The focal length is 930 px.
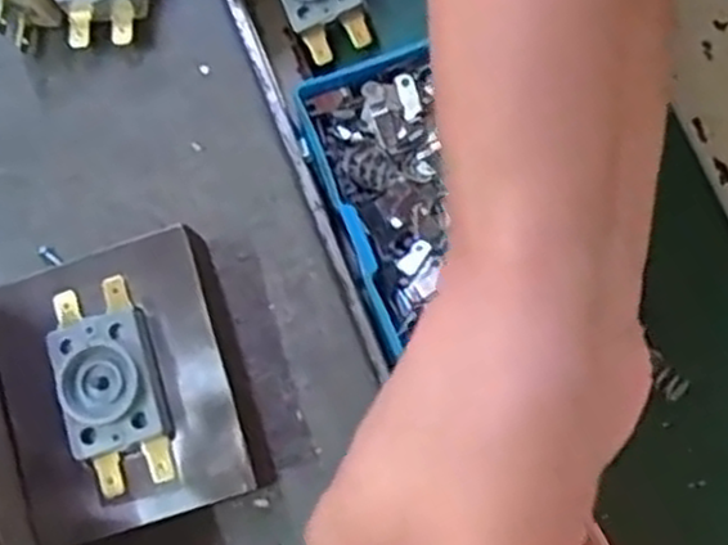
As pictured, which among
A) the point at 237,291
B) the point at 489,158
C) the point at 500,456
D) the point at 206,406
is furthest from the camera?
the point at 237,291

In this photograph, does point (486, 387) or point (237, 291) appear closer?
point (486, 387)

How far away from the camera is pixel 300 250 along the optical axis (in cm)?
29.4

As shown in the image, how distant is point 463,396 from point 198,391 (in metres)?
0.10

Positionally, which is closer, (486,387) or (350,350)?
(486,387)

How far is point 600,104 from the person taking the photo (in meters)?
0.21

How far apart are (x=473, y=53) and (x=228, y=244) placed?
0.375 ft

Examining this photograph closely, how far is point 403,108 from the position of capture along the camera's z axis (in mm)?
314

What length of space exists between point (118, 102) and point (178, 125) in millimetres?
22

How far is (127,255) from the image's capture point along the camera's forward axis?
273mm

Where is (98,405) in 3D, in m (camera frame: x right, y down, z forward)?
(-0.074, 0.037, 0.255)

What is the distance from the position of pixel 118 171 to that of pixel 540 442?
0.17 meters

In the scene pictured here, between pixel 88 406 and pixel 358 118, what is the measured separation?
13.1cm

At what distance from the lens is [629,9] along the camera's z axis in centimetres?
21.8

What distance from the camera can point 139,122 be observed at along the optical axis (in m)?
0.30

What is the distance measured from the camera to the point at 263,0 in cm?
33.9

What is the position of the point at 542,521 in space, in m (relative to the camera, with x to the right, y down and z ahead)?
(0.036, 0.050, 0.190)

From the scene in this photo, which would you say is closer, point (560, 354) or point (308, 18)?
point (560, 354)

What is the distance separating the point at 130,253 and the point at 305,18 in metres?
0.11

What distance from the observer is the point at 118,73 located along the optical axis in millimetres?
308

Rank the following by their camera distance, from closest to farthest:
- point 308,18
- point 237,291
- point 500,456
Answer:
1. point 500,456
2. point 237,291
3. point 308,18

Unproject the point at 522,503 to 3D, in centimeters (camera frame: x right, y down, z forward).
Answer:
(3.2, 4.6, 18.9)

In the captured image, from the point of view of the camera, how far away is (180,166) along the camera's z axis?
302mm
